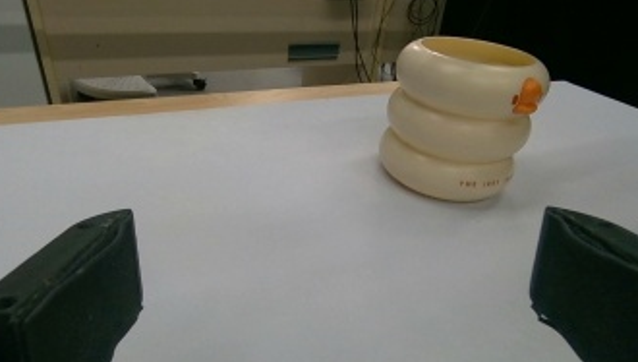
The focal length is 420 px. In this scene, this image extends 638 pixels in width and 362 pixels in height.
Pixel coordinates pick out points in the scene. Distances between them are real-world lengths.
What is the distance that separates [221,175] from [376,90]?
0.33 metres

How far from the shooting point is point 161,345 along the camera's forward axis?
0.18 meters

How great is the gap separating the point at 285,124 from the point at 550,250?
0.34m

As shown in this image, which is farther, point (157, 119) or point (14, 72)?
point (14, 72)

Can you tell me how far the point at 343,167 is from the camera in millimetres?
347

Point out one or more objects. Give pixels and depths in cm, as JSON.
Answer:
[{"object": "cup", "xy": [464, 117], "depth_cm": 28.7}]

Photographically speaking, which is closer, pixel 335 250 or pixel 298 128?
pixel 335 250

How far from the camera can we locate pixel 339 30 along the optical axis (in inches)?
62.93

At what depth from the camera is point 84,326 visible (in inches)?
2.48

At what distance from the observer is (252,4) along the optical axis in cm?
141.2

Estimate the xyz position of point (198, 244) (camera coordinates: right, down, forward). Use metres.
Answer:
(-0.072, 0.038, 0.244)

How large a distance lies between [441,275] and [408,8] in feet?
5.33

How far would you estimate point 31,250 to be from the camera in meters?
0.22

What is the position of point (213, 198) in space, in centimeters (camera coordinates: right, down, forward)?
(-7.4, 1.2, 28.8)

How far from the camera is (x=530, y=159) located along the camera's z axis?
0.41m

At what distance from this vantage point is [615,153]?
441 millimetres

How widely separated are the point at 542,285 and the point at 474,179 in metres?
0.22
